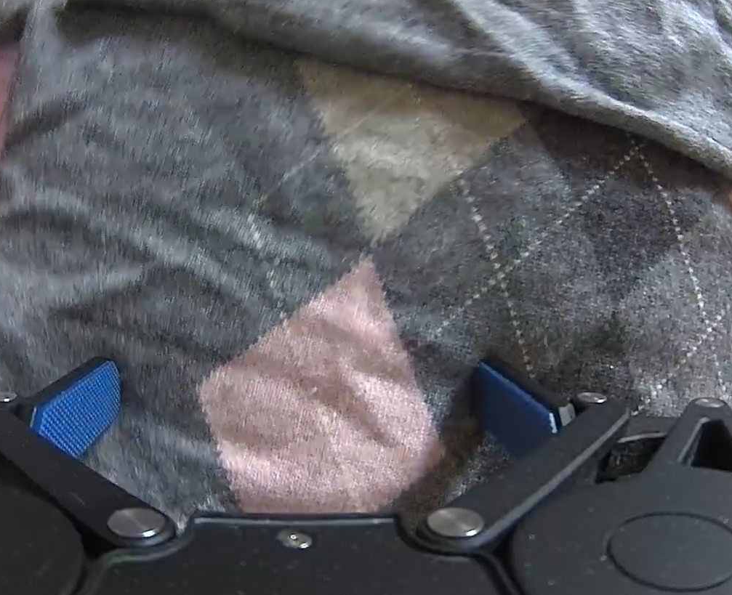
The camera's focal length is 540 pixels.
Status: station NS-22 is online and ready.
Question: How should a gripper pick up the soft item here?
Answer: Pinch a fold gently and lift slowly.

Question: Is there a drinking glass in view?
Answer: No, there isn't.

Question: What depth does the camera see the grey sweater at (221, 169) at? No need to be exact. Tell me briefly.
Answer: 6 inches, roughly.

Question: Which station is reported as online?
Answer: Station NS-22 is online.

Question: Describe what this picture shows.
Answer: An open black gripper with blue finger pads is over a rumpled grey knit fabric with an argyle diamond pattern.

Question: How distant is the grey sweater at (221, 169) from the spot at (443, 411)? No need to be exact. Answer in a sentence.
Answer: I get 4 inches.

